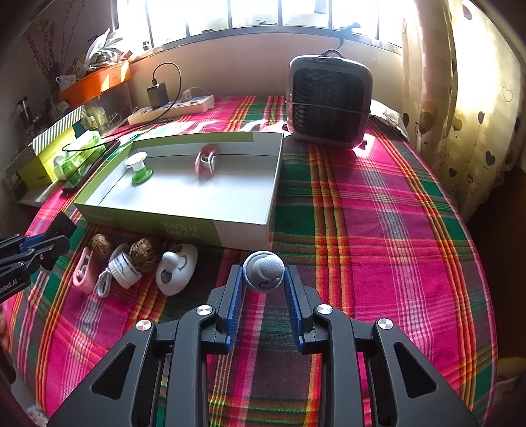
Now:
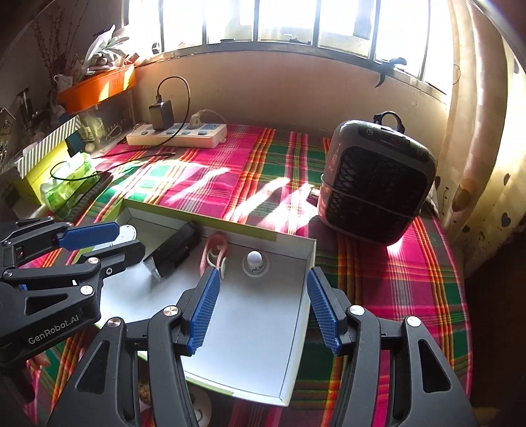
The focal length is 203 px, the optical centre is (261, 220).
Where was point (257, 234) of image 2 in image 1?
[238, 138]
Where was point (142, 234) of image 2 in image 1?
[148, 164]
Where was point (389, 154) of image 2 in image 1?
[326, 68]
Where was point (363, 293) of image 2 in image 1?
[335, 174]
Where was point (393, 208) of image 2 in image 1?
[343, 107]
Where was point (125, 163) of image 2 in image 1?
[129, 133]
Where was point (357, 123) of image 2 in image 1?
[301, 56]
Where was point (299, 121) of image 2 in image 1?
[275, 87]
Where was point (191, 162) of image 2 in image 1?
[186, 122]
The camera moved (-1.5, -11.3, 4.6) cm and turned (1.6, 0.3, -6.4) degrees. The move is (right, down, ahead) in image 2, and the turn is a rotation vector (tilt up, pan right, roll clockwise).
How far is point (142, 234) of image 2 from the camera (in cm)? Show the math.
In image 1: (148, 164)
Lens distortion: too large to triangulate
Estimated depth ~ 21.9 cm
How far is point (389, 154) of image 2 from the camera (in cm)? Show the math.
In image 1: (326, 68)
Lens distortion: too large to triangulate
Estimated depth ~ 14.6 cm
